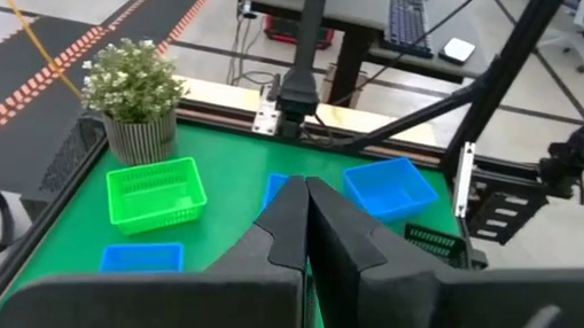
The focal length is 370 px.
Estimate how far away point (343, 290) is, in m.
0.073
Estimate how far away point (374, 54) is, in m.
1.079
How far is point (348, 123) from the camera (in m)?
0.892
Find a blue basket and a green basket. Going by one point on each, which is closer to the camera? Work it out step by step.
Blue basket: pixel (389, 189), depth ≈ 75.5 cm
Green basket: pixel (156, 196), depth ≈ 67.6 cm
Depths: 67.6 < 75.5
Answer: green basket
